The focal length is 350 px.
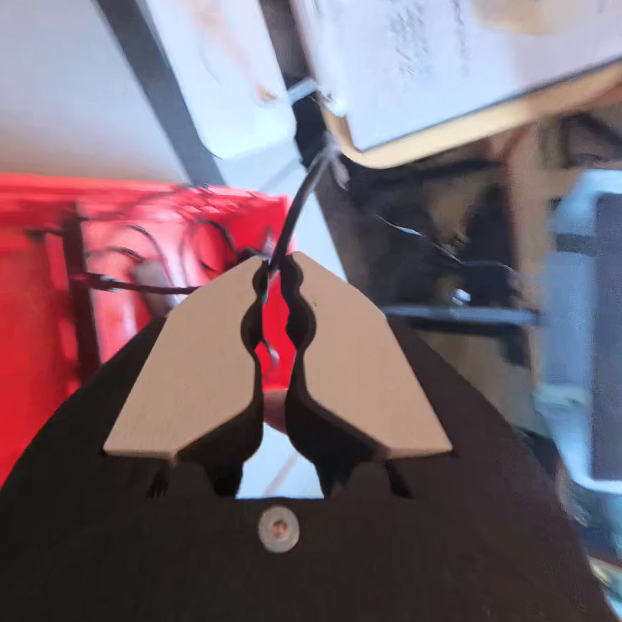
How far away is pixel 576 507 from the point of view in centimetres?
342.5

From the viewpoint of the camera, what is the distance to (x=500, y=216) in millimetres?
1705

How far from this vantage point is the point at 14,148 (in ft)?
0.816

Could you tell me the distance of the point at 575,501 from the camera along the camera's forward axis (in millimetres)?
3356

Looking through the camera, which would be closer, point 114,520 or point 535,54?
point 114,520

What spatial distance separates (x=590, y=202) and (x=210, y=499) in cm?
28.0

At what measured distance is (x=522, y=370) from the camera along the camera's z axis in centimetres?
468.7

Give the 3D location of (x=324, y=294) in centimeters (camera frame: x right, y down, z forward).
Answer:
(0.3, -0.6, 10.5)

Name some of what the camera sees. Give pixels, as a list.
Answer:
- black cable (297, 209)

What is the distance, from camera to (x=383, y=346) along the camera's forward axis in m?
0.089

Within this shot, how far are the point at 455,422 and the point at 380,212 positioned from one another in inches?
84.96

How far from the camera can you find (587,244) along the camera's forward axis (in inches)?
9.24

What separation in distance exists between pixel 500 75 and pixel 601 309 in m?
0.198

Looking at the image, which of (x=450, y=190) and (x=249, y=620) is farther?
(x=450, y=190)

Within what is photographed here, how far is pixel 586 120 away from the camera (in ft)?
6.982

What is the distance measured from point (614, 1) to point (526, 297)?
1.553 meters

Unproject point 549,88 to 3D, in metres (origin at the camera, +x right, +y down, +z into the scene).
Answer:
(0.187, -0.180, 0.283)
